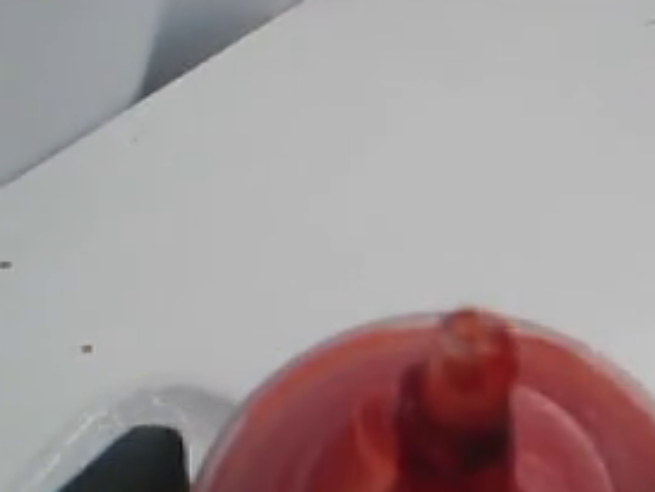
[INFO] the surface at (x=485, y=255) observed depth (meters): 0.414
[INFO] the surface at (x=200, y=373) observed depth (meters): 0.385
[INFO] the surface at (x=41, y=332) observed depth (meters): 0.405
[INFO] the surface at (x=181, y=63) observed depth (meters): 0.505
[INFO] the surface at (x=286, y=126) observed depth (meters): 0.473
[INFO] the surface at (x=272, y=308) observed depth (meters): 0.405
